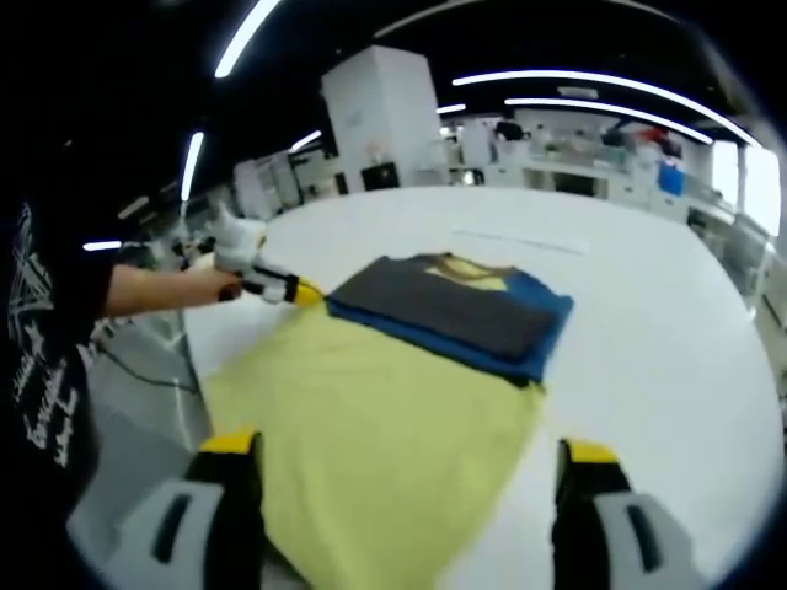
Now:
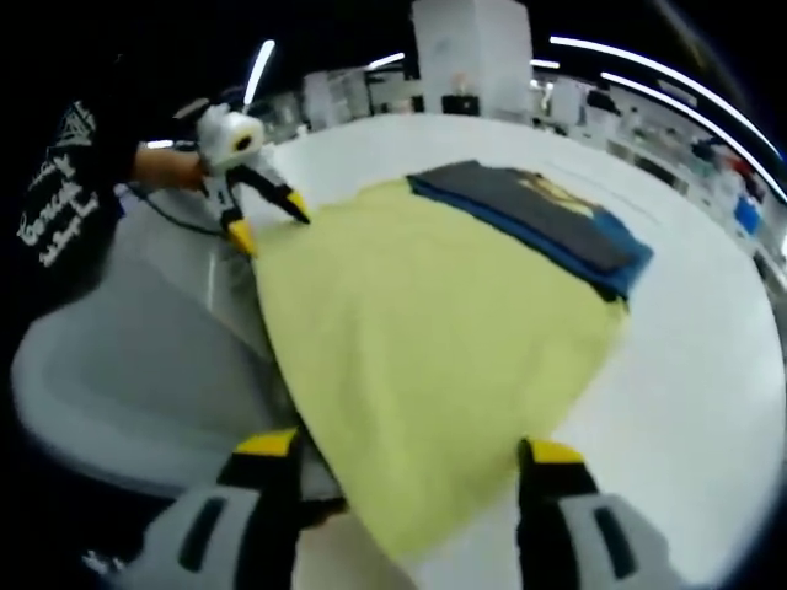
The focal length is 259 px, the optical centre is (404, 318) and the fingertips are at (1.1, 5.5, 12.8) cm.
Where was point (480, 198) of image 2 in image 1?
[387, 310]
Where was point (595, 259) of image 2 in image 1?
[505, 347]
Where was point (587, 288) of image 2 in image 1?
[499, 381]
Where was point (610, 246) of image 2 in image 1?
[523, 319]
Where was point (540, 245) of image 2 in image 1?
[448, 350]
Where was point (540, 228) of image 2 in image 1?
[447, 329]
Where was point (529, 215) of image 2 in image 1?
[435, 317]
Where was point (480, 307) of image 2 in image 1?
[395, 437]
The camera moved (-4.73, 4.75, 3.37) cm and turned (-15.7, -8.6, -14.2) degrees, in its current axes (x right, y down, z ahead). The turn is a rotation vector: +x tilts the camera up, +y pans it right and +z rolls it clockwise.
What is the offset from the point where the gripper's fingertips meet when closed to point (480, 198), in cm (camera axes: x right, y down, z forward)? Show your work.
In image 1: (387, 310)
Lens distortion: too large to triangulate
Estimated depth: about 27.9 cm
Right of the camera: about 9.1 cm
Down from the camera: about -14.5 cm
From the fingertips = (right, down, depth) - fingertips = (9.1, -14.5, 27.9) - (1.1, 5.5, 12.8) = (8.0, -20.0, 15.1) cm
If I closed now, would that point be between the fingertips? no
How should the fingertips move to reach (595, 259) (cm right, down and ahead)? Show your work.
In image 1: (505, 347)
Lens distortion: too large to triangulate
Estimated depth: about 19.2 cm
Right of the camera: about 18.1 cm
Down from the camera: about -5.6 cm
From the fingertips = (right, down, depth) - fingertips = (18.1, -5.6, 19.2) - (1.1, 5.5, 12.8) = (17.0, -11.1, 6.4) cm
If I closed now, would that point be between the fingertips? no
